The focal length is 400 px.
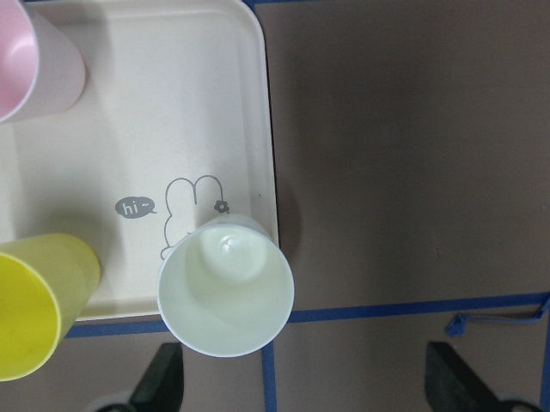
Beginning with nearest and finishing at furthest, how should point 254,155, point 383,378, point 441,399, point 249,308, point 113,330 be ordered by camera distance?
point 441,399
point 249,308
point 254,155
point 113,330
point 383,378

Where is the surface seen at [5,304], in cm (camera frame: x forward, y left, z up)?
(26.0, 17.8, -6.3)

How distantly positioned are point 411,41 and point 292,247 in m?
0.173

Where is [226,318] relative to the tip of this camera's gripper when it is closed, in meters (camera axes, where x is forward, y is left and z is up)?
(0.100, 0.046, -0.015)

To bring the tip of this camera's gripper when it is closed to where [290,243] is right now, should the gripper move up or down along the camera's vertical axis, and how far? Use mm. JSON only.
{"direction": "up", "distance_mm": 30}

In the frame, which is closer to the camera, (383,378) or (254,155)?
(254,155)

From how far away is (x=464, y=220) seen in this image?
1.018ft

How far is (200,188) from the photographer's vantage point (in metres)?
0.294

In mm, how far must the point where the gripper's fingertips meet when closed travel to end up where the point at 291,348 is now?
172

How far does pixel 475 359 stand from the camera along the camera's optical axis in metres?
0.333

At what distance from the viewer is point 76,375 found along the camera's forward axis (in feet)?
1.041

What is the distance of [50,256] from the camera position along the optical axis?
9.36 inches

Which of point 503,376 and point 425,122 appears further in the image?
point 503,376

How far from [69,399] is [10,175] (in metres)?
0.183

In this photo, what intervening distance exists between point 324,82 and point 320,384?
241 mm

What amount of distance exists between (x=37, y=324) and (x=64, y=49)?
7.03 inches

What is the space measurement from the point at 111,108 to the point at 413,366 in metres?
0.311

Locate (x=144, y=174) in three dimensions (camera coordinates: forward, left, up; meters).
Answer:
(0.290, 0.096, 0.024)

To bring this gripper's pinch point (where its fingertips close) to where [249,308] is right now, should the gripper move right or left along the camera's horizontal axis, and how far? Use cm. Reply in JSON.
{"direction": "left", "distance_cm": 3.1}

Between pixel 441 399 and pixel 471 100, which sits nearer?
pixel 441 399

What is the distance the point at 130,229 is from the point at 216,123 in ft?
0.334

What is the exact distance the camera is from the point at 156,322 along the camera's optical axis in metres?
0.313

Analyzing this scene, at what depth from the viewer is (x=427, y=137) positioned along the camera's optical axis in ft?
0.974

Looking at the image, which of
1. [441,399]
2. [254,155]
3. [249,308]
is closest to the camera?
[441,399]

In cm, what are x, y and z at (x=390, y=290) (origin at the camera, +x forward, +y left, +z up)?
(31.8, -9.0, -6.6)

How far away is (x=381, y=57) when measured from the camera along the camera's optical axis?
0.933 ft

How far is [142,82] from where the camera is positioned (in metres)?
0.278
